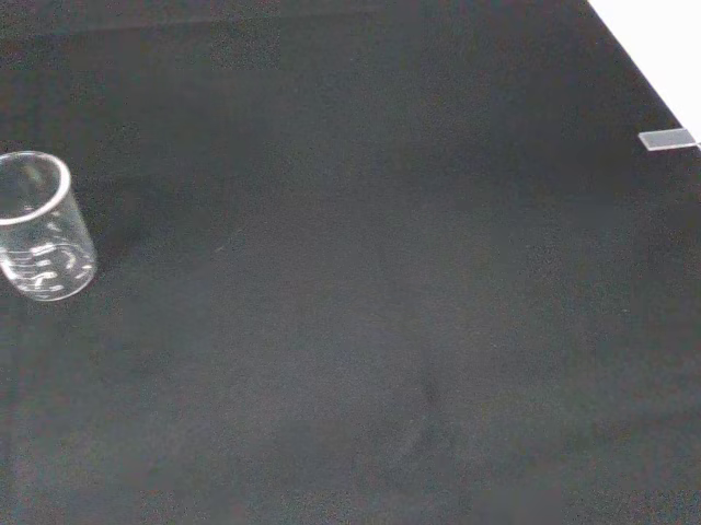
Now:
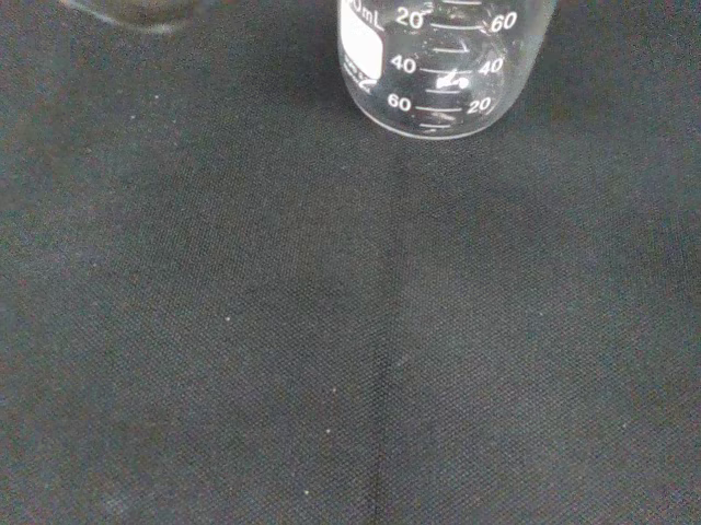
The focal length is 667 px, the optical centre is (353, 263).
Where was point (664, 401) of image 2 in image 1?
[132, 397]
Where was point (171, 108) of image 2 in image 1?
out of view
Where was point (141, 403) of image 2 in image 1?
out of view
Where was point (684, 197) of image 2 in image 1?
[150, 312]
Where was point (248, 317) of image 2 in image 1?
out of view
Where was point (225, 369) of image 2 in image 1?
out of view
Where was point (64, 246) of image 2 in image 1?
out of view
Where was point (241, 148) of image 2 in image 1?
out of view
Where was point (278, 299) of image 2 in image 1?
out of view
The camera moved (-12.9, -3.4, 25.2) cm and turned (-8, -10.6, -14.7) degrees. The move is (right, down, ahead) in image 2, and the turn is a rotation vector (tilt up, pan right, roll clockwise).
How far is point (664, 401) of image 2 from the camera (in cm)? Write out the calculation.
Same point in image 1: (132, 397)
Lens distortion: small
Without the rotation = (132, 397) rotated by (8, 10.6, 14.7) degrees = (250, 258)
Disparity in x = 250 - 664 = -414 px
Pixels from centre = 250 - 353 = -103 px
Depth = (focal length * move right - pixels from centre * move ahead) / disparity = (667 * (-12.9) - (-103) * 25.2) / (-414) = (-8604.3 - (-2595.6)) / (-414) = -6008.7 / (-414) = 14.5 cm
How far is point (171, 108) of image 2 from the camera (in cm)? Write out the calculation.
Same point in image 1: out of view, so can't triangulate
Depth: about 18.0 cm
